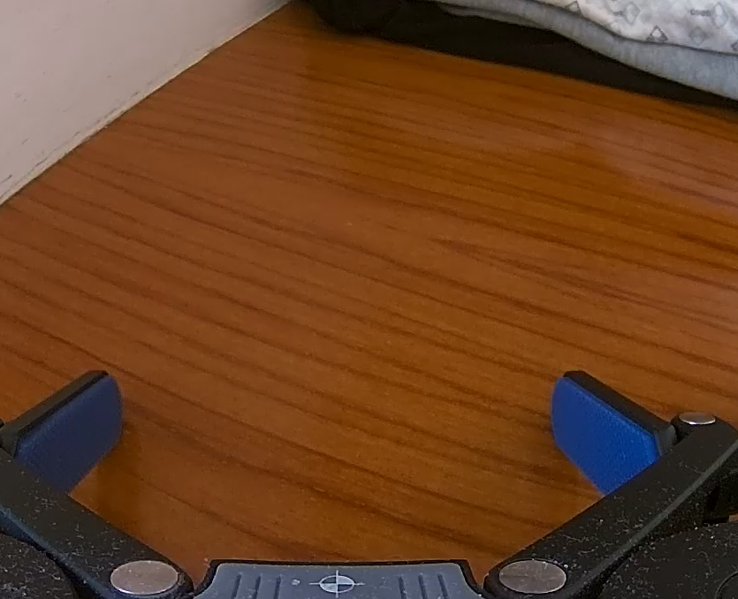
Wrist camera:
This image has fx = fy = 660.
the spot at pixel (274, 63) depth estimate - 29.1 centimetres.
foreground pick, the spot at pixel (589, 53) vs the spot at pixel (357, 166) - The spot at pixel (357, 166).
distance from camera to the spot at pixel (213, 507) - 14.5 centimetres.
more distant: the spot at pixel (665, 68) or the spot at pixel (162, 458) - The spot at pixel (665, 68).
